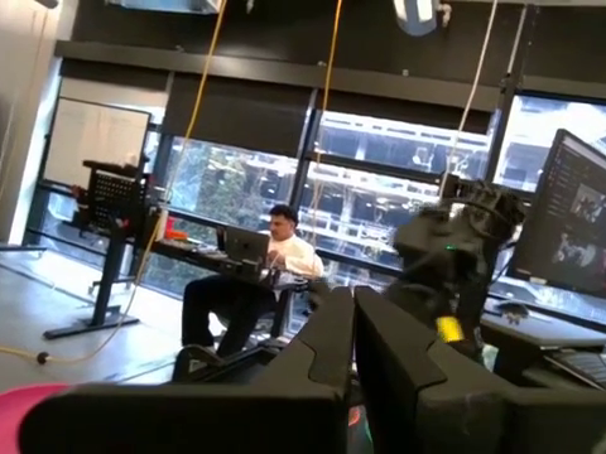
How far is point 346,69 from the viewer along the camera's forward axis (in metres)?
3.028

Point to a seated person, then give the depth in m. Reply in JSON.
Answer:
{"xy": [298, 255], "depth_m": 2.771}

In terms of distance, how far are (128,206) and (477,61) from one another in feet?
7.986

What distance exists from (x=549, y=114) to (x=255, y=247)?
88.19 inches

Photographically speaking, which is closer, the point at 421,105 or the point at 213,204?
the point at 421,105

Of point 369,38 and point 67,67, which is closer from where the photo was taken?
point 369,38

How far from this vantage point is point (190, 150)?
3.444 m

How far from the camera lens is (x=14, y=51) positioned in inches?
134.51

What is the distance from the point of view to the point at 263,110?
3.258m

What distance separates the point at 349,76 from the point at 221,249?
1.610m

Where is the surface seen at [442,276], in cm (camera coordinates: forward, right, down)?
(42.1, 14.5, 5.2)

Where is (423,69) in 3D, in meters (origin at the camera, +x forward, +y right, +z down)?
(2.874, 0.854, -1.112)

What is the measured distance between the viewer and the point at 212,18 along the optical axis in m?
3.300

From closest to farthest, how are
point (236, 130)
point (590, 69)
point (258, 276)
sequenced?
point (258, 276) < point (590, 69) < point (236, 130)

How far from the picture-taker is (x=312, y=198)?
10.494ft

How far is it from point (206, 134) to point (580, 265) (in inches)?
115.17

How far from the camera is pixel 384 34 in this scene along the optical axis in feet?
9.685

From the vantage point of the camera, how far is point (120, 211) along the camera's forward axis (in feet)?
7.142
